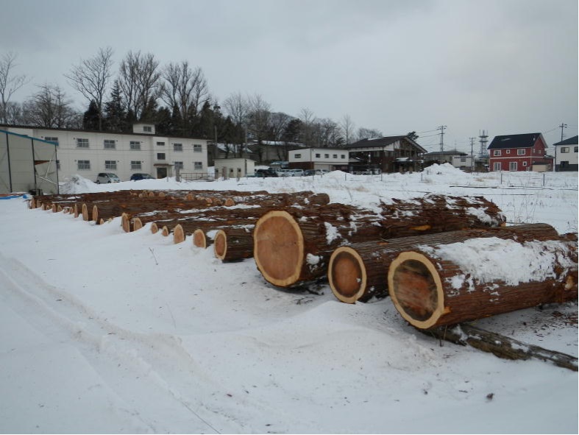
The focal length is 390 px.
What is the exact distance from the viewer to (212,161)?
67.4 metres

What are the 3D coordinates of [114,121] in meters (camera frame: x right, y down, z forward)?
(-27.63, -15.21, 62.06)

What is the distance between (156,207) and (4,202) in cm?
1373

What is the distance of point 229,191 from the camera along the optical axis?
15602 mm

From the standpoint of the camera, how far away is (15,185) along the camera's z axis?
2462cm

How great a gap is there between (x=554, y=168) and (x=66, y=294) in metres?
68.7

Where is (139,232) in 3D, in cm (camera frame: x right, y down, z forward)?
(-311, 32, 816)

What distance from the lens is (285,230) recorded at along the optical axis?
4.87m

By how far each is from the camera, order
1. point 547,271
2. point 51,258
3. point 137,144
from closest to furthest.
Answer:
point 547,271 → point 51,258 → point 137,144

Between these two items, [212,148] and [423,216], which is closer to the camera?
[423,216]

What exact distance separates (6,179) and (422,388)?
28.3 m

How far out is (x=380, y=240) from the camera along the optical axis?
5098mm

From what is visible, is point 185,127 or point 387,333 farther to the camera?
point 185,127

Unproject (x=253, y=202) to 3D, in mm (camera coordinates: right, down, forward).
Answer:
(-1080, -441, 11781)

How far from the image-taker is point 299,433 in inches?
100

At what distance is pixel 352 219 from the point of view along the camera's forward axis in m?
5.39

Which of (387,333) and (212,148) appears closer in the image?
(387,333)

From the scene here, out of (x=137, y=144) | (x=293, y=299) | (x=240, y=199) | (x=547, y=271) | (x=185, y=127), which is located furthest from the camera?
(x=185, y=127)

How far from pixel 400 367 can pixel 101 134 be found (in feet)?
161

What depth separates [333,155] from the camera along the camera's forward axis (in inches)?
2608

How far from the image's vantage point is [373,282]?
4164 mm

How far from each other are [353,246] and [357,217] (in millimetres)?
1184

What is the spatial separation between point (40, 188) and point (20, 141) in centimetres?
308
